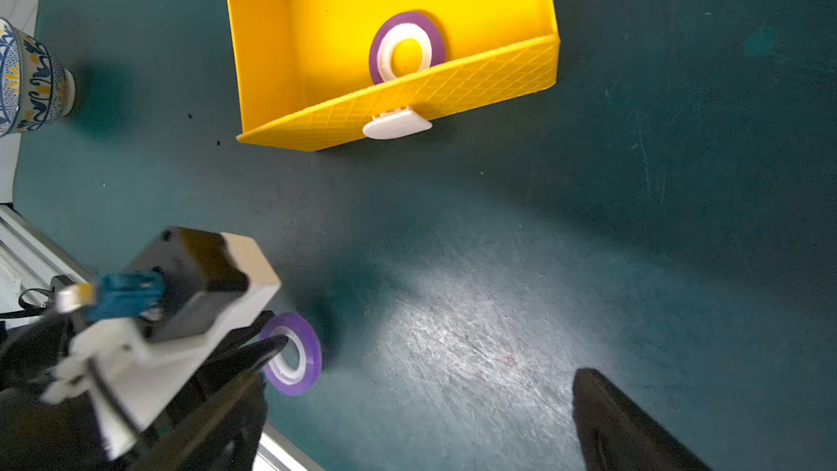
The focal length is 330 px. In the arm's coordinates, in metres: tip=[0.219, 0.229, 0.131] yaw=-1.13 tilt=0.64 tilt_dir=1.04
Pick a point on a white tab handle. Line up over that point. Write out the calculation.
White tab handle: at (397, 125)
Going straight down, the gripper lands at: (489, 306)
Error right in the picture ≈ -0.048 m
Error up in the picture ≈ 0.103 m
Picture right, in the arm's axes = (cos(yaw), sin(yaw)) = (cos(-1.13), sin(-1.13)) = (0.427, -0.904)
Picture up, in the arm's axes = (-sin(yaw), cos(yaw)) = (0.904, 0.427)
Move = error right × picture right + error up × picture up = -0.048 × (0.427, -0.904) + 0.103 × (0.904, 0.427) = (0.073, 0.087) m
Goal = tip + move = (0.219, 0.229) + (0.073, 0.087) = (0.292, 0.316) m
Length of the move = √(0.073² + 0.087²) = 0.114 m
Lined up before the move (within 0.02 m)? 0.114 ≥ 0.02, so no
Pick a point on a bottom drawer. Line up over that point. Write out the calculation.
Bottom drawer: at (438, 89)
Going straight down, the gripper lands at: (489, 306)
Error right in the picture ≈ -0.017 m
Error up in the picture ≈ 0.113 m
Picture right, in the arm's axes = (cos(yaw), sin(yaw)) = (cos(-1.13), sin(-1.13)) = (0.427, -0.904)
Picture up, in the arm's axes = (-sin(yaw), cos(yaw)) = (0.904, 0.427)
Move = error right × picture right + error up × picture up = -0.017 × (0.427, -0.904) + 0.113 × (0.904, 0.427) = (0.095, 0.064) m
Goal = tip + move = (0.219, 0.229) + (0.095, 0.064) = (0.314, 0.293) m
Length of the move = √(0.095² + 0.064²) = 0.115 m
Lined up before the move (within 0.02 m)? 0.115 ≥ 0.02, so no
